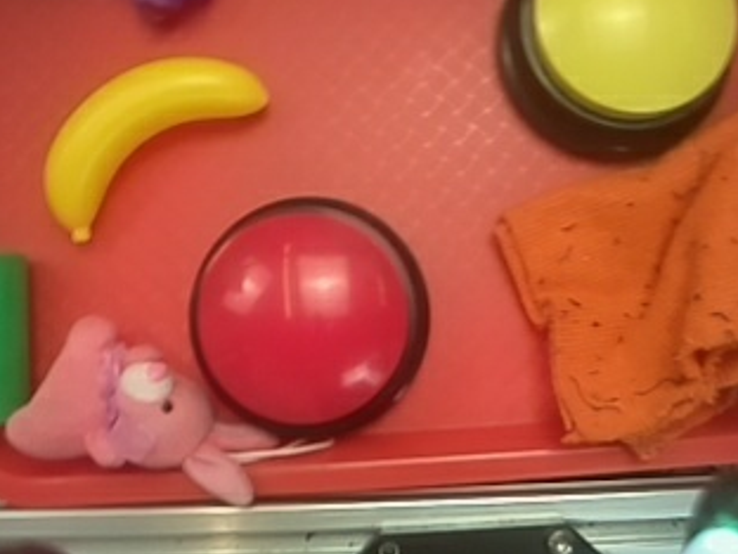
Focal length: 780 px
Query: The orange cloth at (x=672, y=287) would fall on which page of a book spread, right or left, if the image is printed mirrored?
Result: Left.
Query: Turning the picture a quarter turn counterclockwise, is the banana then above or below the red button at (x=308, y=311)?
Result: Below.
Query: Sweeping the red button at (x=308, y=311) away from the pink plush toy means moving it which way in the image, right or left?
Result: Right.
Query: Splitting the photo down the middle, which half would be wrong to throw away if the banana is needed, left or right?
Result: Left.
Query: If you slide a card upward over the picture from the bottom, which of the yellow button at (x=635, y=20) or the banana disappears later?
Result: The yellow button.
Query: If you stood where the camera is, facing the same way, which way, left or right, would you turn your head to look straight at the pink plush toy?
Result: Left.
